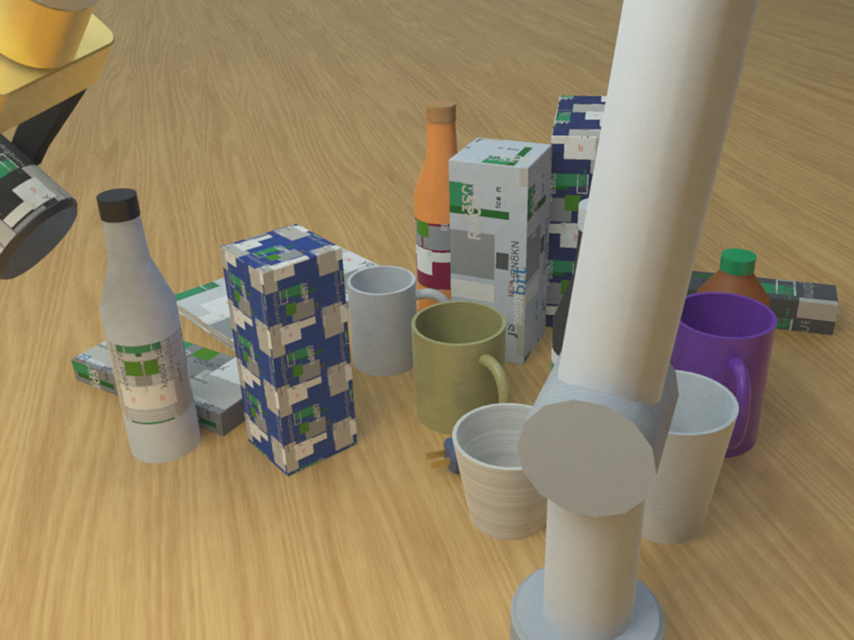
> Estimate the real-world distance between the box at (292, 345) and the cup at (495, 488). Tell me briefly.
Around 0.193 m.
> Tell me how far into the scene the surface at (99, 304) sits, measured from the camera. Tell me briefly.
Maybe 1.053 m.
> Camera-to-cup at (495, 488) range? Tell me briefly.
Depth: 0.652 m.
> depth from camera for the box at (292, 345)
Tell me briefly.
I'd estimate 0.712 m.
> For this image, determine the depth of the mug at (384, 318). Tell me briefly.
Approximately 0.866 m.
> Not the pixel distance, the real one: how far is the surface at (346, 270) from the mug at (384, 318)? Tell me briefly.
It comes to 0.236 m.
